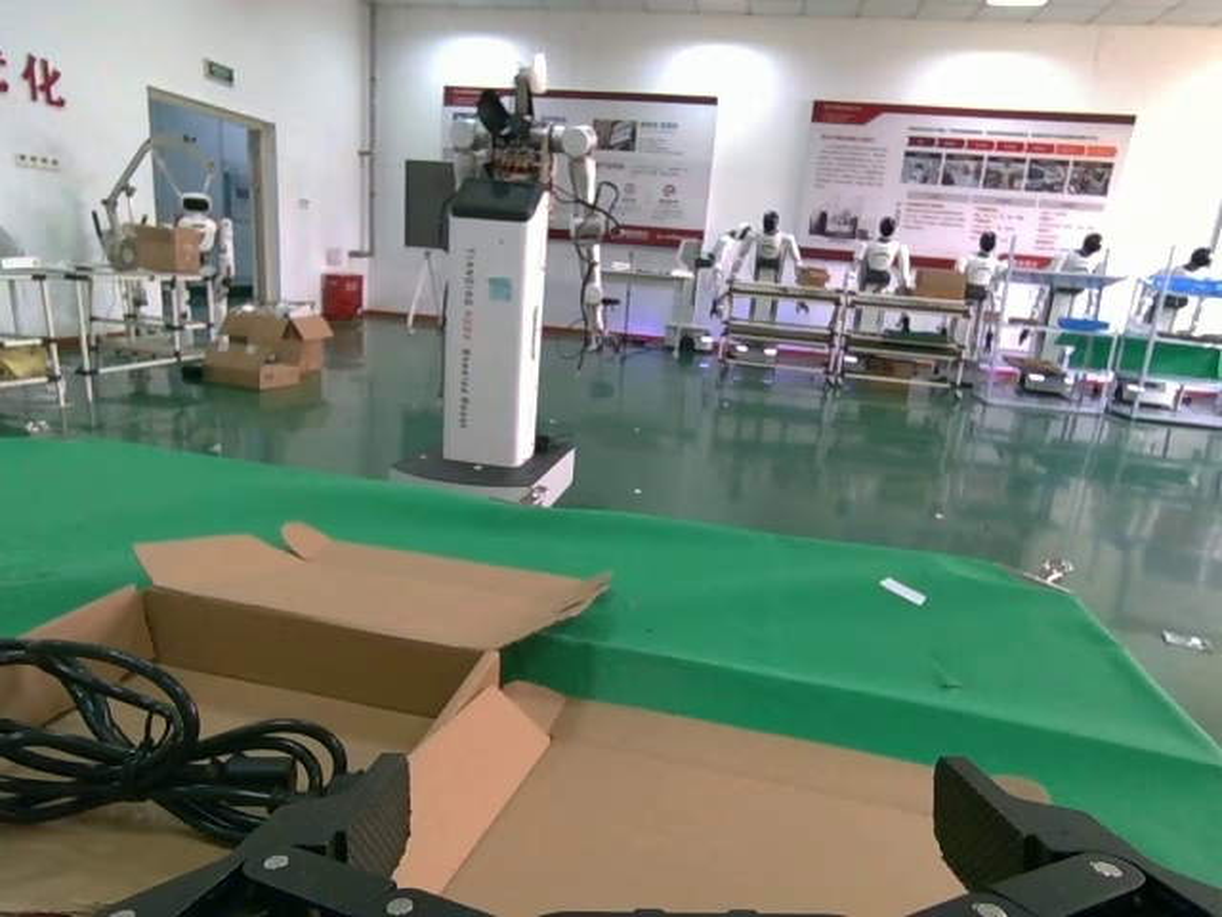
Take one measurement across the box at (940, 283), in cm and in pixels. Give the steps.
Physical size ~ 34.0 cm
Edges: (917, 282), (965, 286)
Size in the image = sqrt((965 - 917)**2 + (286 - 282)**2) = 48 px
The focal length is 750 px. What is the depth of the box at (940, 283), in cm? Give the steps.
Depth = focal length * physical size / size in the image = 750 * 34.0 / 48 = 531.2 cm
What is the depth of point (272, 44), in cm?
582.3
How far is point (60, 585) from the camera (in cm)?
57.5
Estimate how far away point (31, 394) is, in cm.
405.8
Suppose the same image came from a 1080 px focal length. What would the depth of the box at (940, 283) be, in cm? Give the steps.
Depth = focal length * physical size / size in the image = 1080 * 34.0 / 48 = 765.0 cm
